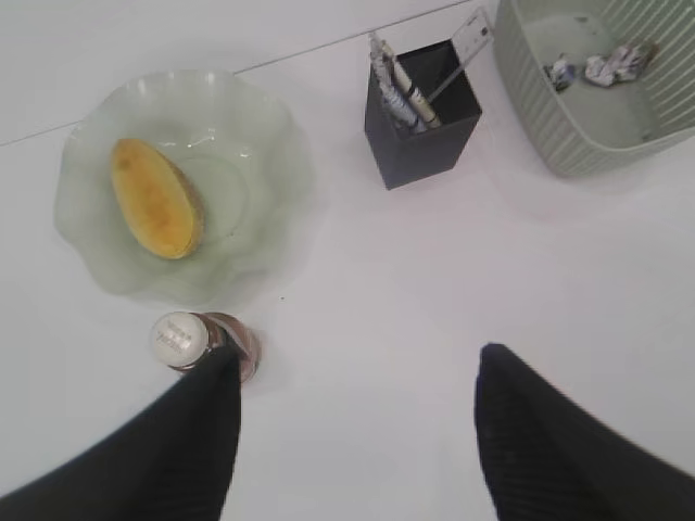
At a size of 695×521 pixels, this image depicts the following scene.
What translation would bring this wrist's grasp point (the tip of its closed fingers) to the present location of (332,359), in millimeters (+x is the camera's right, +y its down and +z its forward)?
(-16, 73, 356)

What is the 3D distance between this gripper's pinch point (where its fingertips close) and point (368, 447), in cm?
36.7

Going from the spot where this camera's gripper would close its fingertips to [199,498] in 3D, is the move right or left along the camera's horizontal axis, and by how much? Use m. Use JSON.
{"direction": "left", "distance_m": 0.028}

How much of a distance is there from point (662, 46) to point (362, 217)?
0.332 meters

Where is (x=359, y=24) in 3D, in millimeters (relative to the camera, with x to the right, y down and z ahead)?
(12, -231, 568)

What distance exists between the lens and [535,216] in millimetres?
516

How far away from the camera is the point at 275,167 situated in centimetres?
49.7

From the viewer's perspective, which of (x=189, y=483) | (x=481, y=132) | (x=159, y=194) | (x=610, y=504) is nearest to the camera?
(x=610, y=504)

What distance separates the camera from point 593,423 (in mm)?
86

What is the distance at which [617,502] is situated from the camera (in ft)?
0.210

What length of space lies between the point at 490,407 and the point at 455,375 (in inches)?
15.06

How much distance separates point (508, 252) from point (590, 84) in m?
0.201

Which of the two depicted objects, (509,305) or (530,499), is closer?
(530,499)

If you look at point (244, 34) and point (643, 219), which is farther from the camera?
point (244, 34)

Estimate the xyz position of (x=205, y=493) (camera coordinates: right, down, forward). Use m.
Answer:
(-0.025, 0.045, 0.096)

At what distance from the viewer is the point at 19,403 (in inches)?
18.27

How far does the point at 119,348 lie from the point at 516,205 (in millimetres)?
390

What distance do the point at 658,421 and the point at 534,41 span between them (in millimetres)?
386

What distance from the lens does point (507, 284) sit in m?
0.497

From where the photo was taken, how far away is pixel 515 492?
9.7 centimetres

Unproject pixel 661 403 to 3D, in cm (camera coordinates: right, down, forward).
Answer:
(27.5, 14.1, 47.2)

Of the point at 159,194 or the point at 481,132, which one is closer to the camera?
the point at 159,194

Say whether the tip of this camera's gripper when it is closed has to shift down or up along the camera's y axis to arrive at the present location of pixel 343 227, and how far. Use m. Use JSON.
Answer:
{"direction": "up", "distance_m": 0.046}

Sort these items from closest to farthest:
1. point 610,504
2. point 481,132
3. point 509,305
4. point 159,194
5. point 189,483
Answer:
point 610,504, point 189,483, point 159,194, point 509,305, point 481,132

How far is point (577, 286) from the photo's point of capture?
0.498m

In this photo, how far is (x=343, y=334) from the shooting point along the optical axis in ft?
1.584

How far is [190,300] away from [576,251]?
0.361 metres
